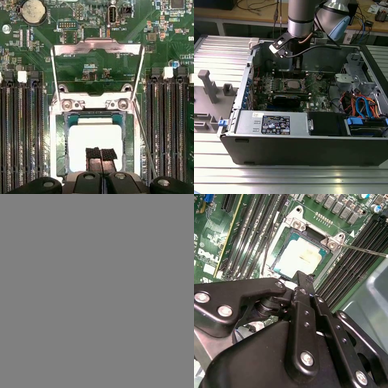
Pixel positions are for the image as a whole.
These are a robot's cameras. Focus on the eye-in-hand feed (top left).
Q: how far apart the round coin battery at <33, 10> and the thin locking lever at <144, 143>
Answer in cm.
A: 14.5cm
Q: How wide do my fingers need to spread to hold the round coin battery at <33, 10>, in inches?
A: 0.8in
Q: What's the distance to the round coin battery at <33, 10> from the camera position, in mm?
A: 205mm
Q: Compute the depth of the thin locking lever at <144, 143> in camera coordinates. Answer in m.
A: 0.205m
